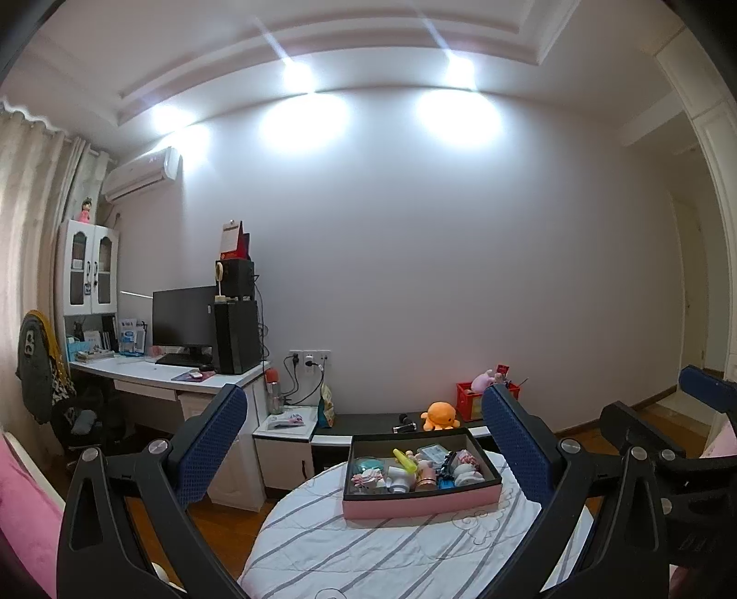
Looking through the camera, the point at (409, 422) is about 1.35 m away.
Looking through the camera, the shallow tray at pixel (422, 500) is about 0.38 m away.
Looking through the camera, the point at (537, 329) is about 1.54 m away.
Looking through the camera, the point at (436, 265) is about 1.57 m away.
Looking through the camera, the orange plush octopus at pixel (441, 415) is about 1.28 m away.
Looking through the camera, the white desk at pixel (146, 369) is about 1.26 m away.
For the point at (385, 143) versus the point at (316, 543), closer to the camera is the point at (316, 543).
